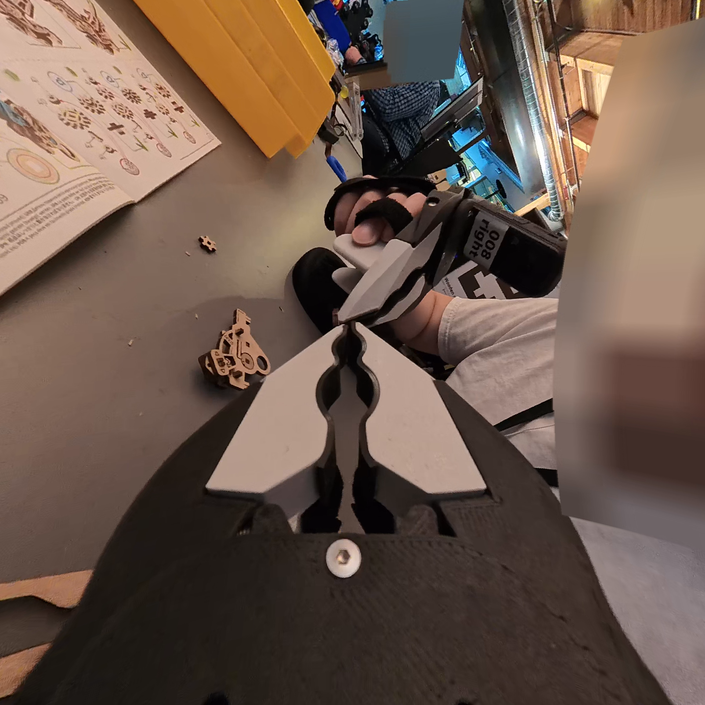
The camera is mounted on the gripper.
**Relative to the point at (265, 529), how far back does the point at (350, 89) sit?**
963 millimetres

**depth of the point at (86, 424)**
113 millimetres

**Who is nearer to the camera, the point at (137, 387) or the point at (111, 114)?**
the point at (137, 387)

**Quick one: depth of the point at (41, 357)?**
111 millimetres

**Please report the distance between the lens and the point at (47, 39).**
169 millimetres

